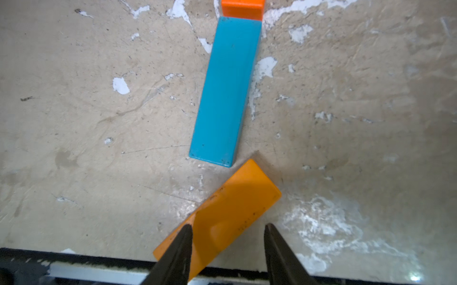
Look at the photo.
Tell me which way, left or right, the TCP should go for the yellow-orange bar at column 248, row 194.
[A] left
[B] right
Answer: [B]
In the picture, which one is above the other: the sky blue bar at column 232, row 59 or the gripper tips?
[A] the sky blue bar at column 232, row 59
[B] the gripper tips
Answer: [A]
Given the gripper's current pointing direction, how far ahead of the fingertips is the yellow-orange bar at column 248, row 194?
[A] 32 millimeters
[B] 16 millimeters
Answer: [B]
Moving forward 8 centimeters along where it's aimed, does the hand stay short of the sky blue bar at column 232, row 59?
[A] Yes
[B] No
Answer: [B]
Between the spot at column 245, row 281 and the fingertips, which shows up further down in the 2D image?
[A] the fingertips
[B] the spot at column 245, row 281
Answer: [B]
